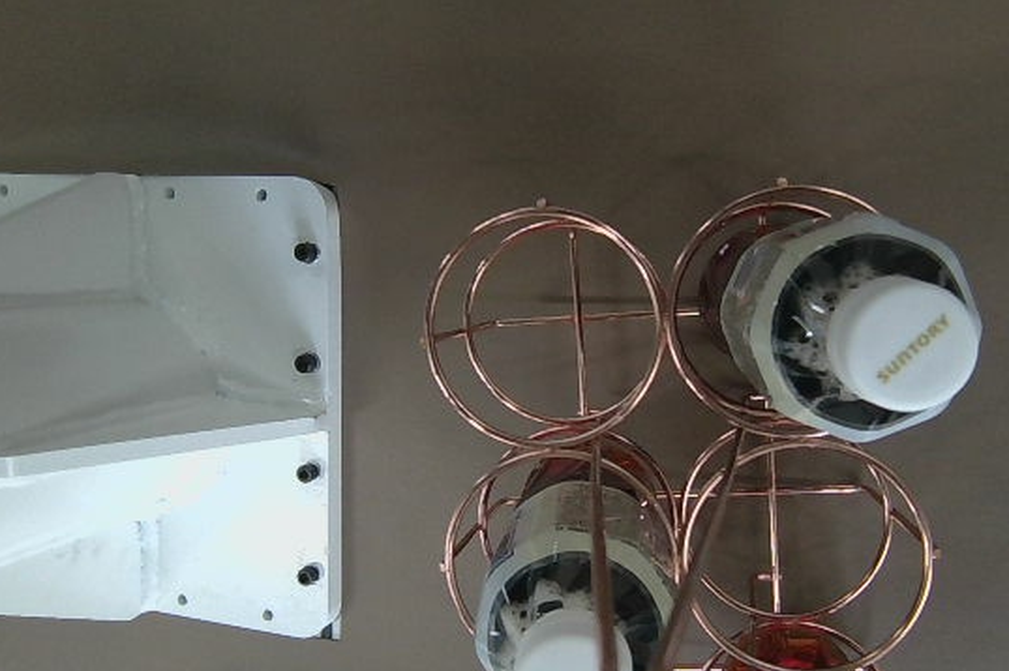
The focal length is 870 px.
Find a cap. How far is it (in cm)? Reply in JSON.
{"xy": [901, 330], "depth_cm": 22.3}
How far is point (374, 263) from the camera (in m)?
0.47
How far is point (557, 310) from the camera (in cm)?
44.5
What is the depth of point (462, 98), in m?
0.44
